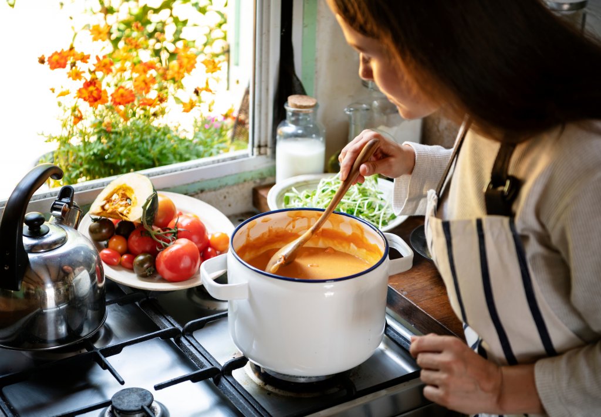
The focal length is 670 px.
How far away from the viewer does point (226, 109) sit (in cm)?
157

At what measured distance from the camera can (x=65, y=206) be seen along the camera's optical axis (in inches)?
41.5

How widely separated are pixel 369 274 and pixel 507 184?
238mm

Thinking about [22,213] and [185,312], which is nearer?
[22,213]

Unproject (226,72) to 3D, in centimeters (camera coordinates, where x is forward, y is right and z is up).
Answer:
(159, -18, 32)

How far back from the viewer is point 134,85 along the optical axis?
143cm

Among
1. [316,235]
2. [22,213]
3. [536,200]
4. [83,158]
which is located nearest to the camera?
[536,200]

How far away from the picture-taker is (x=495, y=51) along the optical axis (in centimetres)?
63

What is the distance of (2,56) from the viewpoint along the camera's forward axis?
1403 mm

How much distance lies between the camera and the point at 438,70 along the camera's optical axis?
0.64 m

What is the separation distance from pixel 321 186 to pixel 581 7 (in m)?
0.60

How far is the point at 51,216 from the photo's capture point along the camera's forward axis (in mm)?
1062

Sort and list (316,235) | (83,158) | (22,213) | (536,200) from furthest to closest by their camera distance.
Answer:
(83,158) > (316,235) > (22,213) > (536,200)

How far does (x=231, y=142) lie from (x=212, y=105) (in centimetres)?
9

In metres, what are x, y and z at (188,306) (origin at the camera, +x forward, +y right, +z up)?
(1.19, -0.20, -0.17)

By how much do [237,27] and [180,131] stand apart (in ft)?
0.87

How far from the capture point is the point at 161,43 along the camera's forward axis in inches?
62.7

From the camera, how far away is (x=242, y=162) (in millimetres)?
1483

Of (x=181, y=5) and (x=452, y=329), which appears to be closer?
(x=452, y=329)

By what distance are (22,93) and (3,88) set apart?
4 cm

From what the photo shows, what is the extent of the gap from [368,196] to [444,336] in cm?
71

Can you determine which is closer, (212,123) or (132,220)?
(132,220)

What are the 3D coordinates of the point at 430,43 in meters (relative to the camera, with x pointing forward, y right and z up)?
(0.63, 0.12, 0.16)
